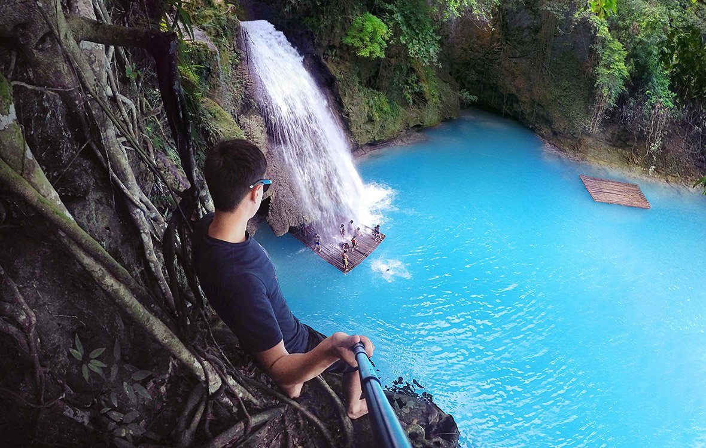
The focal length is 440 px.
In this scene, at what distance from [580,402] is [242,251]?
5.33 metres

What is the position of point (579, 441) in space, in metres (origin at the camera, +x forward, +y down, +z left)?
(5.05, 2.50, -2.60)

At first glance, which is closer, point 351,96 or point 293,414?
point 293,414

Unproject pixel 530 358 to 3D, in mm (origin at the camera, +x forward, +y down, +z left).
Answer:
(5875, 1801, -2369)

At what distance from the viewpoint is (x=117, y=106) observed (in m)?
2.38

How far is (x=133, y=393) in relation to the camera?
2223 mm

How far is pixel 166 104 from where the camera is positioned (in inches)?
73.5

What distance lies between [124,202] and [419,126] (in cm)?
970

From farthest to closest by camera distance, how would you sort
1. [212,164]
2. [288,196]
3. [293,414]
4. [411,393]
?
[288,196] → [411,393] → [293,414] → [212,164]

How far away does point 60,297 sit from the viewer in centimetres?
208

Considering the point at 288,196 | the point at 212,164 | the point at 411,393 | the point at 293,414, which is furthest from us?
the point at 288,196

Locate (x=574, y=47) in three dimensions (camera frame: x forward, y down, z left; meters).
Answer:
(10.53, -4.23, -5.29)

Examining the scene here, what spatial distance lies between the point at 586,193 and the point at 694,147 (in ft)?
10.5

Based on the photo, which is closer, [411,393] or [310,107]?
[411,393]

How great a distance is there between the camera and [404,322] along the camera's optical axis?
614 centimetres

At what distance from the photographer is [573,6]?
10.1 m

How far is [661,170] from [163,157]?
10.9 meters

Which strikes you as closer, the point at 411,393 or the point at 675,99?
the point at 411,393

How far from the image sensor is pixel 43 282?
203cm

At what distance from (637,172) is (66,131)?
37.3ft

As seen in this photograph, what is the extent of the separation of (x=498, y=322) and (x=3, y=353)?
570 cm

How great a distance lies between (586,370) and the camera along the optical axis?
19.2 ft

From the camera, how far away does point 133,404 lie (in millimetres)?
2225
